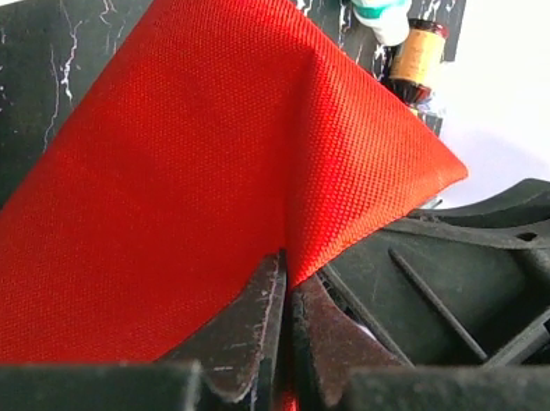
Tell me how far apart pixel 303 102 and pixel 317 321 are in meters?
0.075

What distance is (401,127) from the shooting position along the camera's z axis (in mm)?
154

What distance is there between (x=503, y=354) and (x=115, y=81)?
6.12 inches

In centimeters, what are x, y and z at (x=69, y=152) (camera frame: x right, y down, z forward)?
(-6.6, -1.7, 17.7)

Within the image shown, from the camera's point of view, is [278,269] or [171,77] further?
[171,77]

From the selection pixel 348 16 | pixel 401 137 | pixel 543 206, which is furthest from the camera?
pixel 348 16

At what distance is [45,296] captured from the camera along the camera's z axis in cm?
17.9

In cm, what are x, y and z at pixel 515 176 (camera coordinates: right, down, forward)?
(33.4, -4.1, 74.5)

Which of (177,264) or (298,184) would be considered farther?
(177,264)

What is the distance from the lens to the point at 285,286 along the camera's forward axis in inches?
4.88

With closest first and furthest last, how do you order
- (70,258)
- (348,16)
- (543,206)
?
(70,258) < (543,206) < (348,16)

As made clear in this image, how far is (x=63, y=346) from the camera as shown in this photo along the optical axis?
6.97 inches

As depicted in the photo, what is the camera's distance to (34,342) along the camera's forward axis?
7.10 inches

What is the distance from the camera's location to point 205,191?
0.165 meters

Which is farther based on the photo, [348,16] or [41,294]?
[348,16]

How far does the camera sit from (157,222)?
0.170m

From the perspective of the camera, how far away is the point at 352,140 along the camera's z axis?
5.68 inches

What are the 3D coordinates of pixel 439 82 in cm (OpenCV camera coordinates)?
(16.3, -12.2, 53.6)

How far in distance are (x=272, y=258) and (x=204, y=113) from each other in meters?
0.054

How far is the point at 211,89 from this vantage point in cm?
16.7

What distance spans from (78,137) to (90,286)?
0.156 ft

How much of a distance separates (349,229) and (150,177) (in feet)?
0.233

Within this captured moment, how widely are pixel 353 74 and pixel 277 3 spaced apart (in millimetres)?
38
